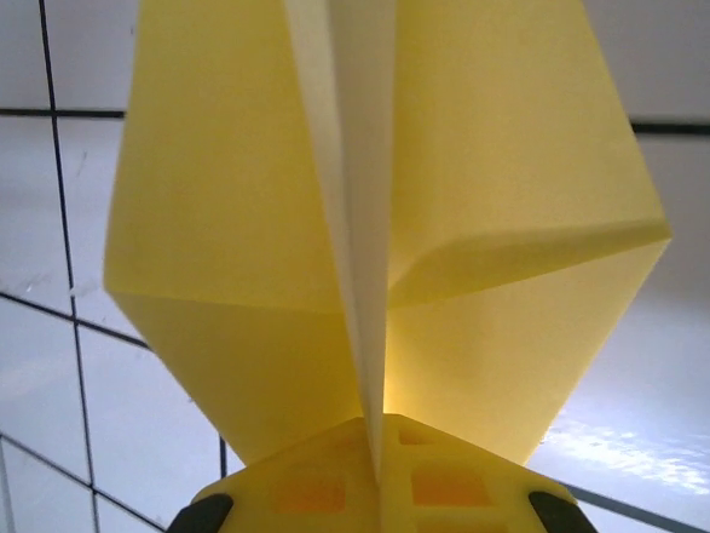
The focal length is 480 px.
Q: How far is the spot at 604,385 from where the picture was taken?
1) 12.5cm 2) 7.2cm
A: 1
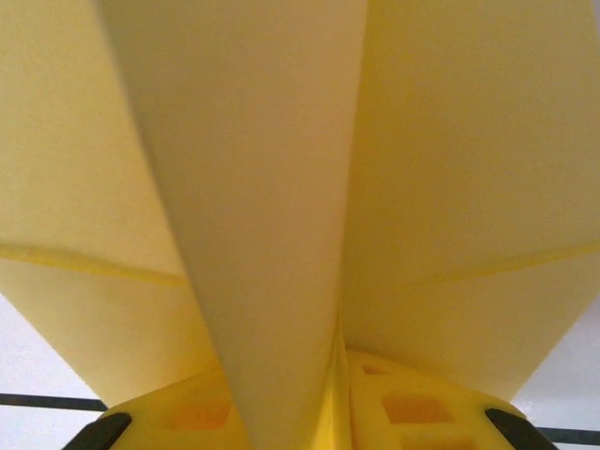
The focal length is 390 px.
Q: How far is the spot at 91,414 from where the picture was taken?
1) 2.9cm 2) 5.6cm 3) 10.8cm 4) 20.9cm
A: 3
